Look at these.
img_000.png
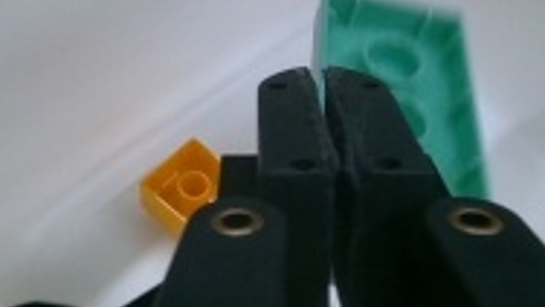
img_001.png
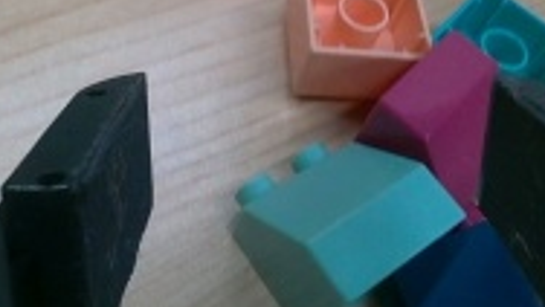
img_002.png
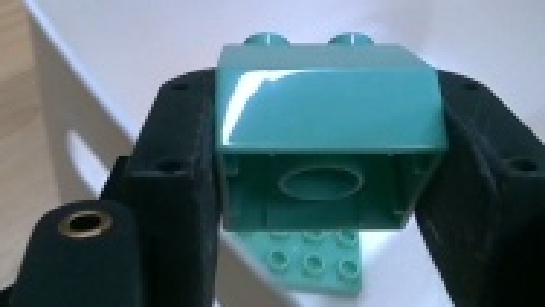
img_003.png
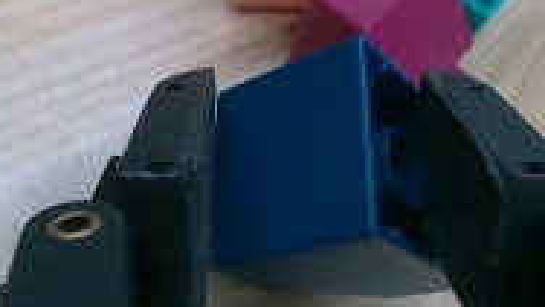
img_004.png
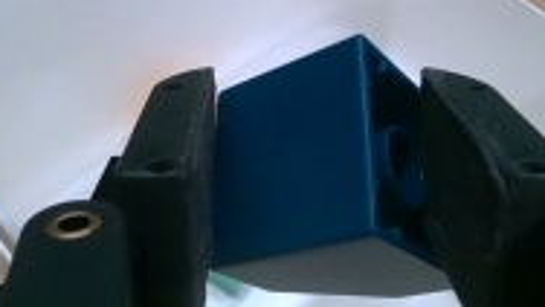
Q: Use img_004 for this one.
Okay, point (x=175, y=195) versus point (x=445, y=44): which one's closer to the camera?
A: Should be point (x=175, y=195).
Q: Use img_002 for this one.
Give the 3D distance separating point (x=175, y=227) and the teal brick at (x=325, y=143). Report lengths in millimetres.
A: Estimated: 27mm.
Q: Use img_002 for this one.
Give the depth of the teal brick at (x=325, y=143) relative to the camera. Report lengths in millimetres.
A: 91mm or so.
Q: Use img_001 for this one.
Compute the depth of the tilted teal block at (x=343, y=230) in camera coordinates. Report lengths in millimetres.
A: Around 103mm.
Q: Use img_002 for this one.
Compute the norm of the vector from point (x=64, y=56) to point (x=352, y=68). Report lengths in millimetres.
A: Estimated: 92mm.
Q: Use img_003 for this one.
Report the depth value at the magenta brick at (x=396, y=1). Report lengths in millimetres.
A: Approximately 121mm.
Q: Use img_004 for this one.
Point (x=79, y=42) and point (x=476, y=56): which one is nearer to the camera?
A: Going with point (x=79, y=42).
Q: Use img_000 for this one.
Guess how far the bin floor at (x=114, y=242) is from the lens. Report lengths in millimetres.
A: Looks like 262mm.
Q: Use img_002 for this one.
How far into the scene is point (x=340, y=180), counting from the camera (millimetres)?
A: Maybe 107mm.
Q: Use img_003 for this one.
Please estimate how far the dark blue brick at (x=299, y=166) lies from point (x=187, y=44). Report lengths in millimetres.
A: It's about 67mm.
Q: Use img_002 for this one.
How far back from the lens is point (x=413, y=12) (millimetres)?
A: Its depth is about 384mm.
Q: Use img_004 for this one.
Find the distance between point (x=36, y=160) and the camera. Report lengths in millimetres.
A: I'd estimate 272mm.
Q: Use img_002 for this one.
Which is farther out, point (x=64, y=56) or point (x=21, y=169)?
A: Point (x=21, y=169) is farther.
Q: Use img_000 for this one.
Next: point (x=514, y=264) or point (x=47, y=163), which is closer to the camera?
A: Point (x=514, y=264) is closer to the camera.
